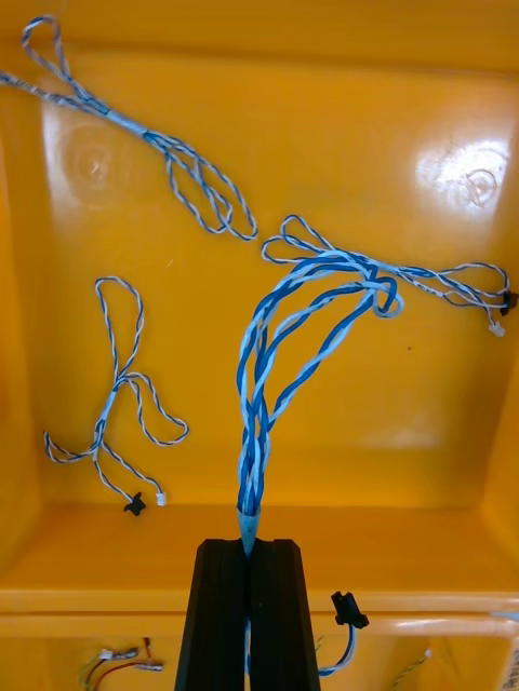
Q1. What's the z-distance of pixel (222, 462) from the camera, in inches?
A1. The depth is 11.0 in.

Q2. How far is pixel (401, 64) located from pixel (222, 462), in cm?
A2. I'd say 24.7 cm.

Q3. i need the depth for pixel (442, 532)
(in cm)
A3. Looks like 28.0 cm.

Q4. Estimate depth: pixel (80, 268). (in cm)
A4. 23.6 cm or so.

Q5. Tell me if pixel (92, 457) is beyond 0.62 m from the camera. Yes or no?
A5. No.

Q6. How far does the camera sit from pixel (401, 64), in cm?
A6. The depth is 21.2 cm.

